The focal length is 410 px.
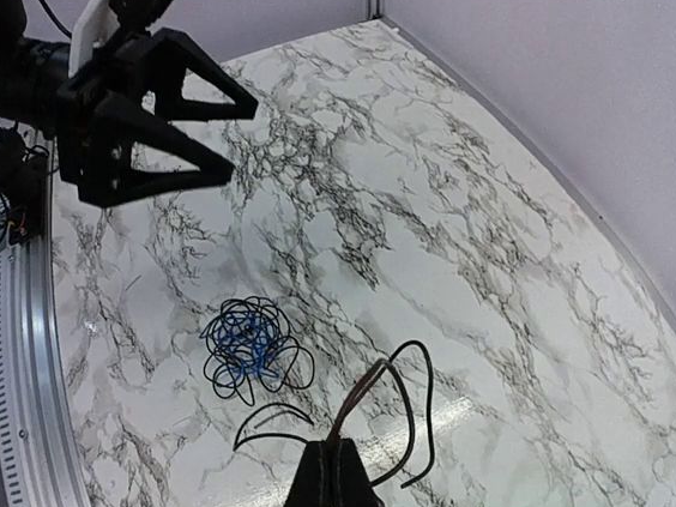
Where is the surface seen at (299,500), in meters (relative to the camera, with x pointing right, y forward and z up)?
(-0.007, 0.068, -0.046)

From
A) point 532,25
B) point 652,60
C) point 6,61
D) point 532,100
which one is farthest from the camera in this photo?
point 532,100

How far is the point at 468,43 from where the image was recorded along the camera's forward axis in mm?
623

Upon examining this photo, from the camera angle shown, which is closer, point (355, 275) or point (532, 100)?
point (355, 275)

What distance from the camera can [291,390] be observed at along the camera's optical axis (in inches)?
15.71

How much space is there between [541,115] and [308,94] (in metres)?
0.371

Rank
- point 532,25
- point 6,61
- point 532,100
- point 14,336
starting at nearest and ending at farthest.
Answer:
point 6,61 → point 14,336 → point 532,25 → point 532,100

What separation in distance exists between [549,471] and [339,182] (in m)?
0.426

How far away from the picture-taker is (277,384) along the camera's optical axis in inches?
15.82

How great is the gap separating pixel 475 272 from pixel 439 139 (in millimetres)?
222

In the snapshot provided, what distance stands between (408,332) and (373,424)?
10.4cm

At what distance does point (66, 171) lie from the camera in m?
0.198

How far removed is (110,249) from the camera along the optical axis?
0.494m

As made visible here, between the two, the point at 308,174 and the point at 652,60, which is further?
the point at 308,174

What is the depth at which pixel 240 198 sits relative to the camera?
1.740 feet

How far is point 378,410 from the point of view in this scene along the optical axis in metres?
0.385

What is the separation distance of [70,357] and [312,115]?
48.4 cm

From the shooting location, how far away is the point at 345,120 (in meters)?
0.605

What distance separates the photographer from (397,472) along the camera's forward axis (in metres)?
0.352

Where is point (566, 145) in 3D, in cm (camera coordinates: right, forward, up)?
(33.2, 52.4, 15.5)

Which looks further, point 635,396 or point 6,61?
point 635,396

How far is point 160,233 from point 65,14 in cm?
47.7

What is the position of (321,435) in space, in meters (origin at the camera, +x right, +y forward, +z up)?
(-0.015, 0.373, -0.176)
